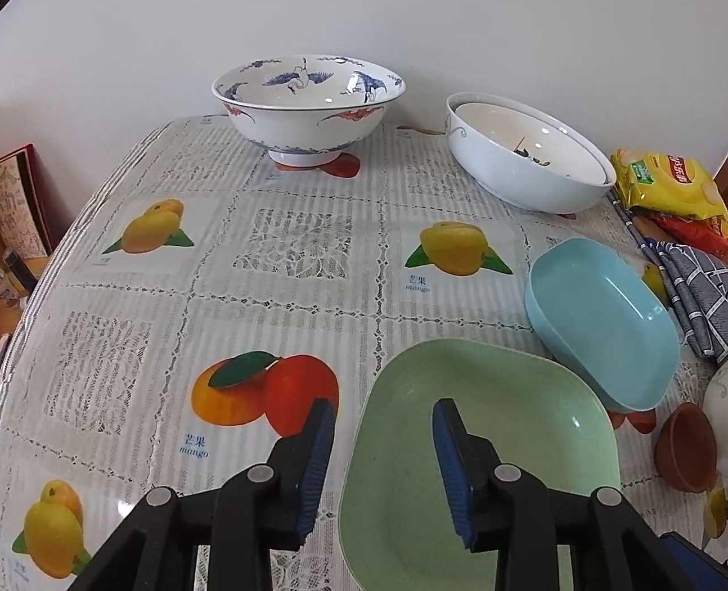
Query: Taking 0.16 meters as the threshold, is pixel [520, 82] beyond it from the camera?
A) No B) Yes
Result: B
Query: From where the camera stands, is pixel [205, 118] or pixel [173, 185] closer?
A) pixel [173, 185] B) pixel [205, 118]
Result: A
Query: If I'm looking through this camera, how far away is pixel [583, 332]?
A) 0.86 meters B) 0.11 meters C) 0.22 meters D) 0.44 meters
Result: C
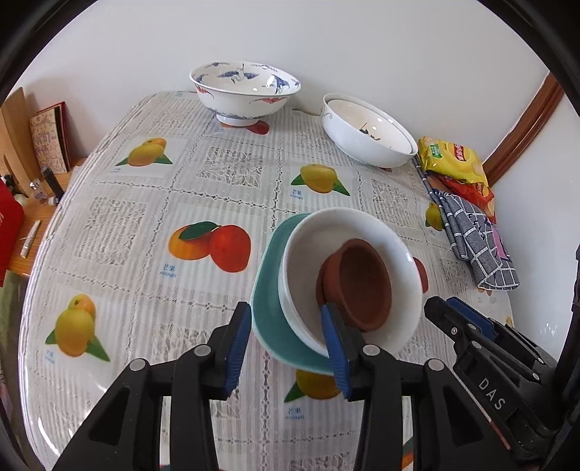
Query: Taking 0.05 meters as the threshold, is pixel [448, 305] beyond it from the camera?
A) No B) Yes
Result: B
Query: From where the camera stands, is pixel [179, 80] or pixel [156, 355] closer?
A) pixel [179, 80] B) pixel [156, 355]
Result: B
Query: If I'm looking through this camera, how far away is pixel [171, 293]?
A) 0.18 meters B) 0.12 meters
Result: A
